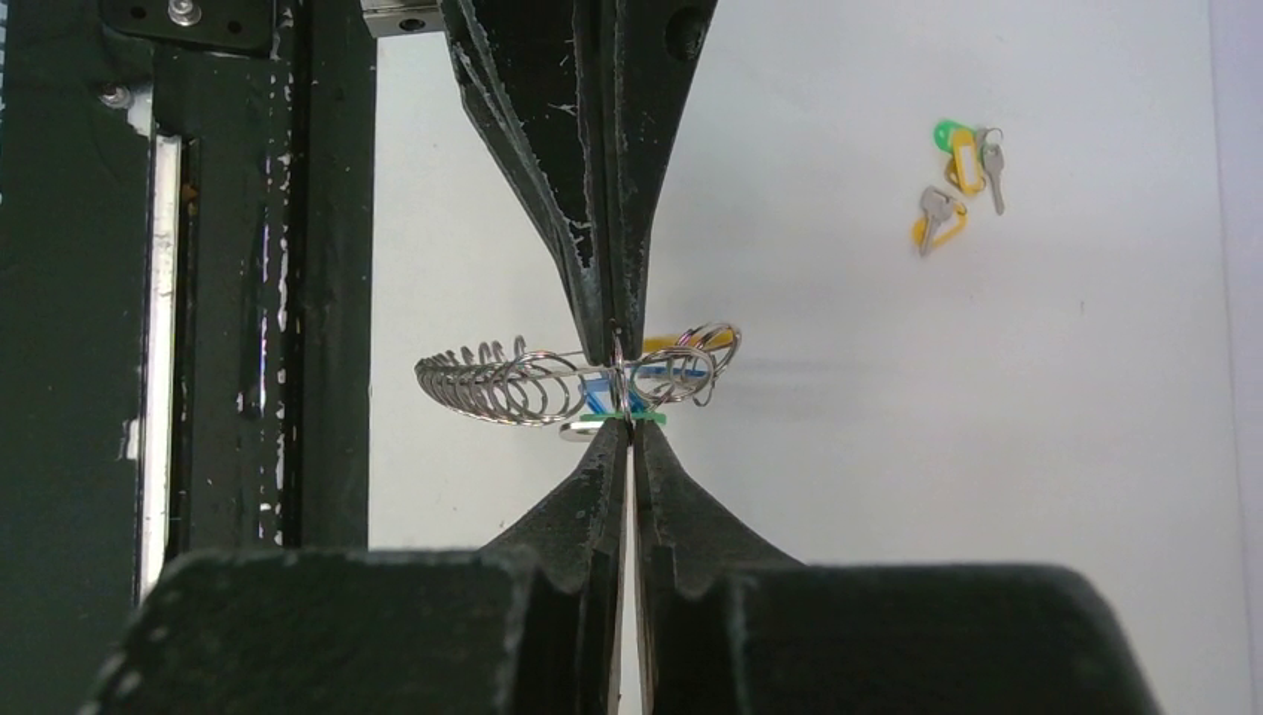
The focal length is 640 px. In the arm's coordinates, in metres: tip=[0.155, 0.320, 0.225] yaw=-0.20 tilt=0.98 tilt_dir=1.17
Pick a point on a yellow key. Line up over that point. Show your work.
Yellow key: pixel (967, 178)
Going straight down, the gripper lands at: (516, 411)
Offset right in the picture ≈ 0.327 m
Offset up in the picture ≈ 0.170 m
Picture right, in the arm's axes = (cos(yaw), sin(yaw)) = (cos(-0.20), sin(-0.20)) = (0.980, -0.199)
Picture up, in the arm's axes = (-sin(yaw), cos(yaw)) = (0.199, 0.980)
Move = offset right · picture right + offset up · picture up = 0.327 · (0.980, -0.199) + 0.170 · (0.199, 0.980) = (0.354, 0.102) m
New position = tip + move = (0.155, 0.320) + (0.354, 0.102) = (0.509, 0.422) m
Distance to move = √(0.354² + 0.102²) = 0.368 m
Lined up already (within 0.02 m)? 0.368 ≥ 0.02, so no
